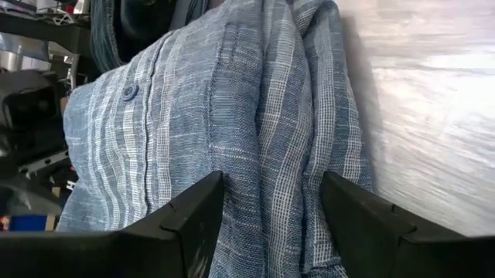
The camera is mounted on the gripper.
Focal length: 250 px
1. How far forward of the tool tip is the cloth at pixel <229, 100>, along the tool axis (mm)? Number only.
14
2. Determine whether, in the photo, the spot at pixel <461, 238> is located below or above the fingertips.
below
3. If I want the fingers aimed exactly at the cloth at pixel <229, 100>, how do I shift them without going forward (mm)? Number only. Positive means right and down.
(-19, -34)
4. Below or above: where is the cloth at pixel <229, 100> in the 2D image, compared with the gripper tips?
above
